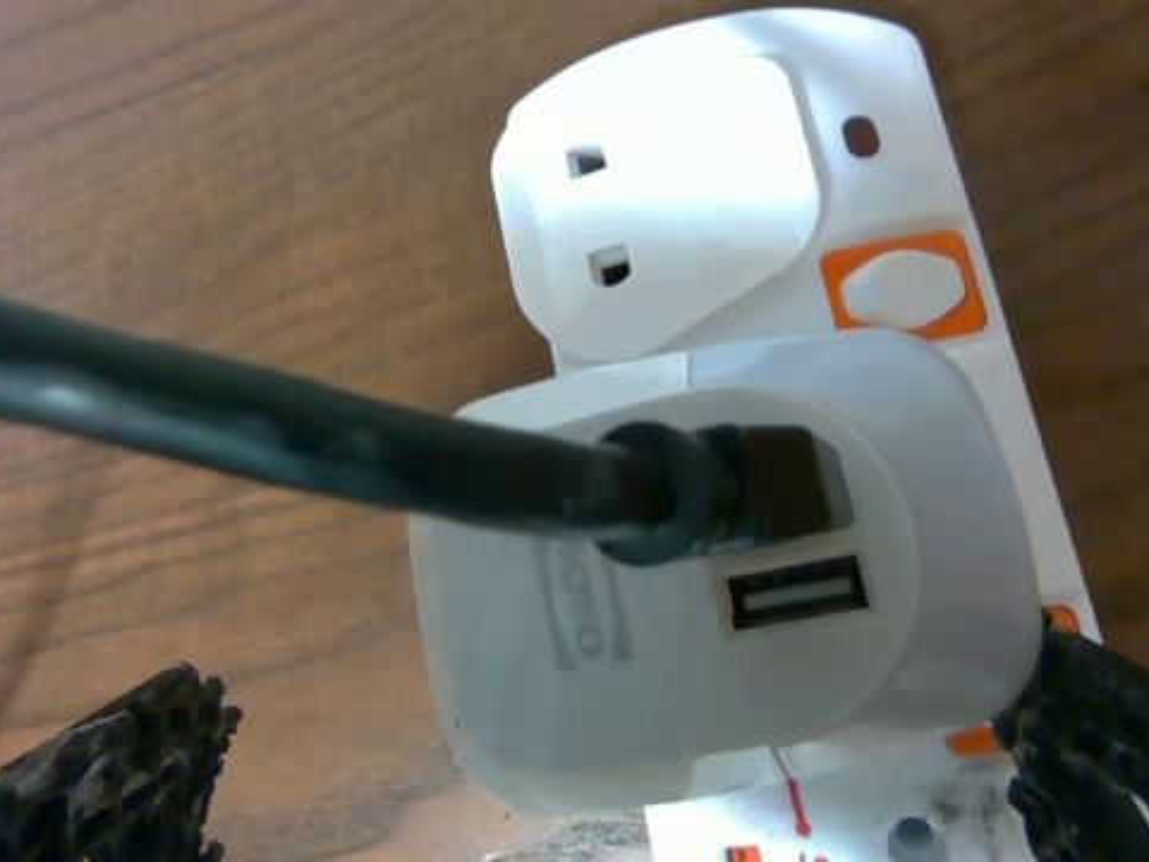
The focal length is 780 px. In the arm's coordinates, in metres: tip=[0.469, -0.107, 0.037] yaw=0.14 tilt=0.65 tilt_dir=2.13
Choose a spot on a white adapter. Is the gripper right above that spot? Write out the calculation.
White adapter: at (625, 678)
Spot straight below the gripper: (572, 712)
Offset right in the picture ≈ 0.010 m
Offset up in the picture ≈ 0.007 m
Picture right, in the arm's axes = (cos(yaw), sin(yaw)) = (cos(0.14), sin(0.14)) = (0.990, 0.140)
Picture up, in the arm's axes = (-sin(yaw), cos(yaw)) = (-0.140, 0.990)
Move = offset right × picture right + offset up × picture up = 0.010 × (0.990, 0.140) + 0.007 × (-0.140, 0.990) = (0.009, 0.008) m
Goal = tip + move = (0.469, -0.107) + (0.009, 0.008) = (0.478, -0.099) m
Distance to move = √(0.009² + 0.008²) = 0.012 m
Lined up (within 0.02 m)? 0.012 < 0.02, so yes
